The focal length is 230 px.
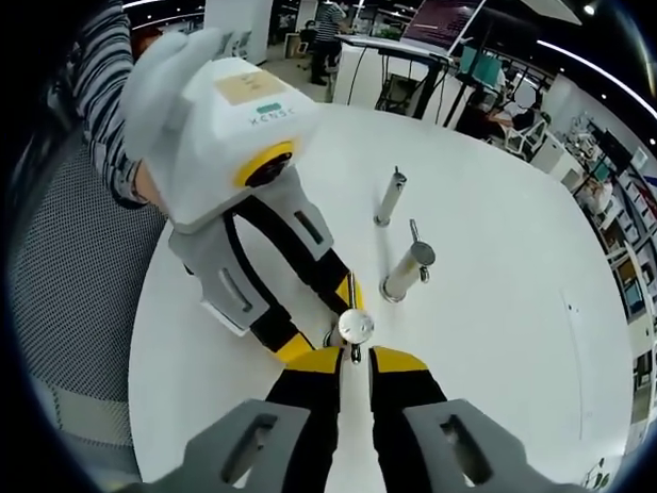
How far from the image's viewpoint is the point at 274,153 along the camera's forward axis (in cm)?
7.1

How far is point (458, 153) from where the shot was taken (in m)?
0.381

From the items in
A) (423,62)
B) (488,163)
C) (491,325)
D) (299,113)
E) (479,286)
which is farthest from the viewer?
(423,62)

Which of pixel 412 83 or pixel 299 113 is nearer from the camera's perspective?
pixel 299 113

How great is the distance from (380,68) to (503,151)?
1494 mm

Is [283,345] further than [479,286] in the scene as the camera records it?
No

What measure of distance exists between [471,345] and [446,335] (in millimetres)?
31

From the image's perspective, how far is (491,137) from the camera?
159.4 centimetres

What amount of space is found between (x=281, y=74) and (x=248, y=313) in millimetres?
4170

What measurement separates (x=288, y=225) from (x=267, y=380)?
116 millimetres

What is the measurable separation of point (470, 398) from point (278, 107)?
0.806 feet

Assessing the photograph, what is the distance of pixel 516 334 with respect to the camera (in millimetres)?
175

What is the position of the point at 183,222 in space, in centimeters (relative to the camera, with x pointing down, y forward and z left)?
(-1.0, 8.0, 6.1)

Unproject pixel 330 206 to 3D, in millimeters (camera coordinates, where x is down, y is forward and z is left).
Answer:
(-45, 248, -2)

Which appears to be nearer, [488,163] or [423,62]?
[488,163]

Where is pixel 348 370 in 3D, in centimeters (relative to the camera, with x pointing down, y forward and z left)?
(9.5, 15.5, -1.4)

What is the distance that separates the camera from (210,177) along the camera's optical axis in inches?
2.52

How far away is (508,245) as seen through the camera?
0.251m

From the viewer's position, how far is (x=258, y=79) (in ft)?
0.207

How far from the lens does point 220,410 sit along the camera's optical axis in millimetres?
123

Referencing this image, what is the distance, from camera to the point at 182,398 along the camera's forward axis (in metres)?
0.121

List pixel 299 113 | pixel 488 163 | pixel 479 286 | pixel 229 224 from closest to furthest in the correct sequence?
pixel 299 113, pixel 229 224, pixel 479 286, pixel 488 163

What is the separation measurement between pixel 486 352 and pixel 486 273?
0.098 m
